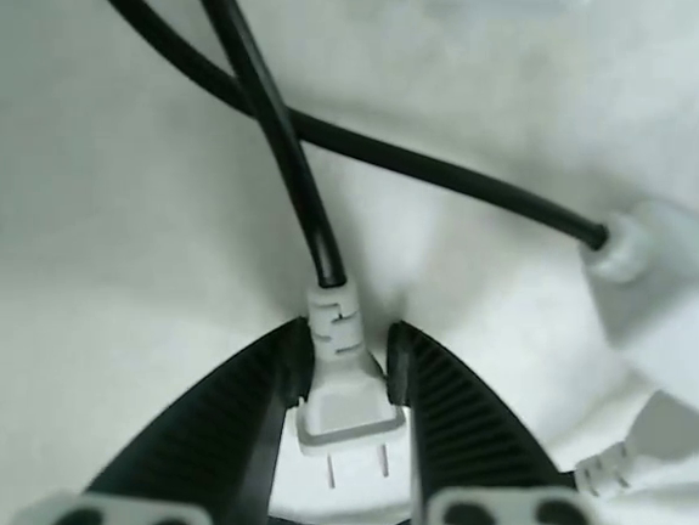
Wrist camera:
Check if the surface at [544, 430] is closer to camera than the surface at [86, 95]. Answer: no
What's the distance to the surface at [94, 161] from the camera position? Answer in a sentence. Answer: The z-distance from the camera to the surface at [94, 161] is 10.6 cm.
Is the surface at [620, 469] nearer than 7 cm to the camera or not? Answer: no
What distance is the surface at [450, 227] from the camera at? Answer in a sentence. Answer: The distance from the camera to the surface at [450, 227] is 11.0 cm.
